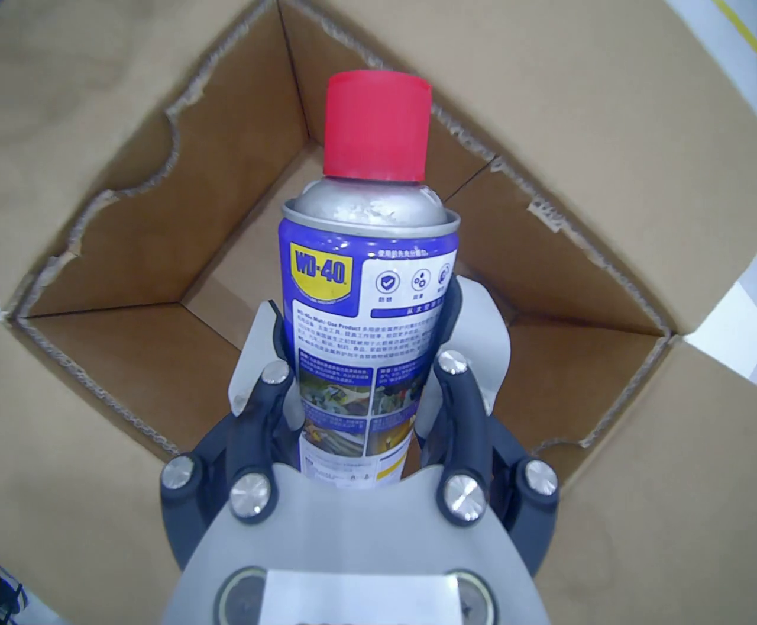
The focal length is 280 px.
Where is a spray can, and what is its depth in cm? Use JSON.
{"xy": [366, 266], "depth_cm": 7.7}
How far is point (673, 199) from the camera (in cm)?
13.6
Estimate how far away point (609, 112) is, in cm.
13.1
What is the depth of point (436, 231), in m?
0.082
